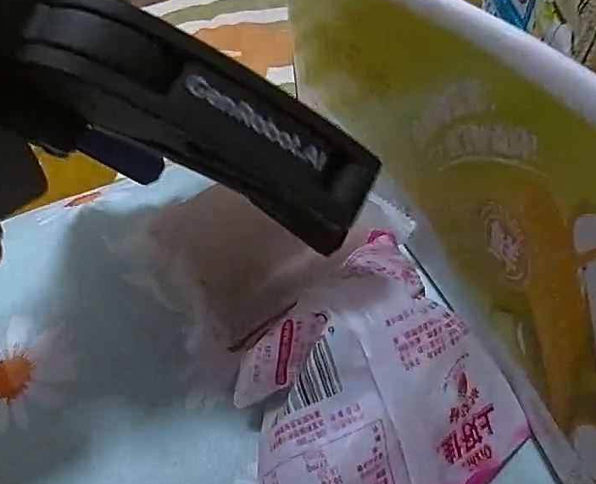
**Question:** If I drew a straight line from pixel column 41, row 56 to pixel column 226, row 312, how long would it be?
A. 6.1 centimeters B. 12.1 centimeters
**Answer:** B.

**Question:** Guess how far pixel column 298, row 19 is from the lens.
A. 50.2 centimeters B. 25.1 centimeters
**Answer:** B.

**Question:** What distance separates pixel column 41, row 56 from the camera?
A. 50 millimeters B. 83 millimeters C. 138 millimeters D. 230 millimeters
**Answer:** B.

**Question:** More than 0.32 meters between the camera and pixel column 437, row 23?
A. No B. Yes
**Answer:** A.

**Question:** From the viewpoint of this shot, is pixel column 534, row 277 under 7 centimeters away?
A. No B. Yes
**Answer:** A.

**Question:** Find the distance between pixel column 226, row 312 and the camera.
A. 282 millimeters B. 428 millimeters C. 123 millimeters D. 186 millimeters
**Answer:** D.

